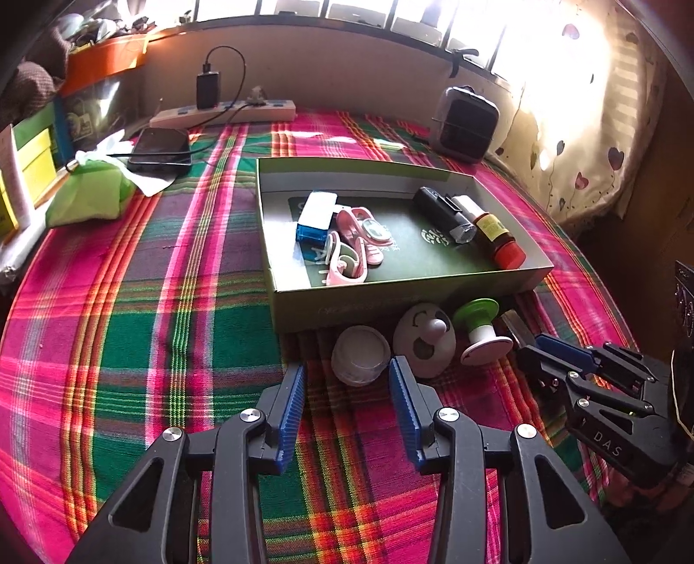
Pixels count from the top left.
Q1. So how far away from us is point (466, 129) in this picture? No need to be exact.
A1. Around 0.36 m

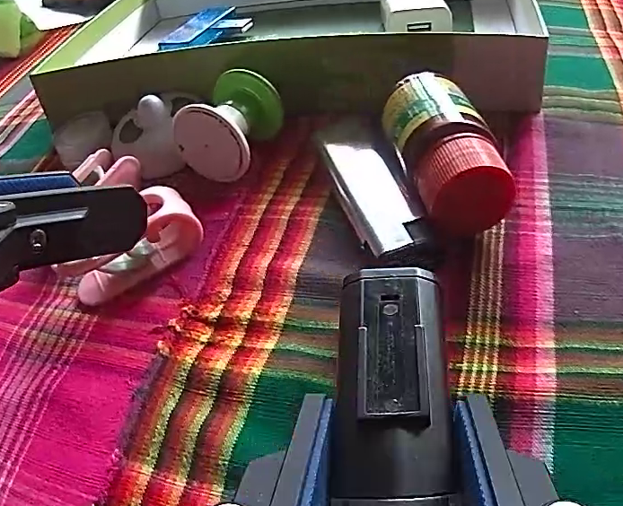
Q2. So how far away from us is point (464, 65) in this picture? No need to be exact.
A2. Around 0.20 m

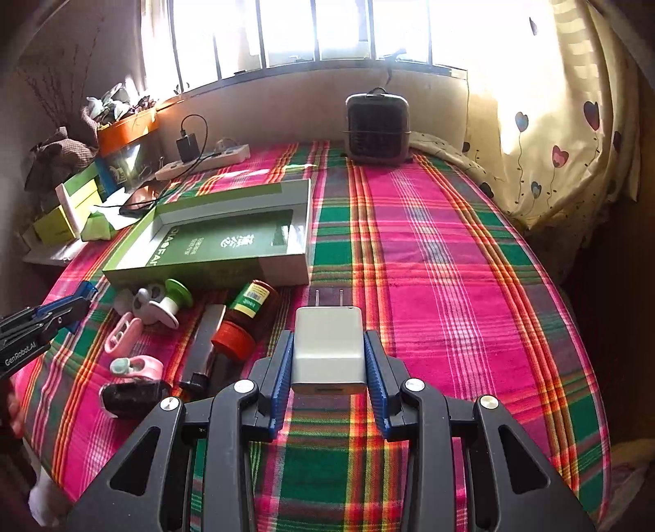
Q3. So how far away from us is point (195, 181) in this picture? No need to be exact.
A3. Around 0.46 m

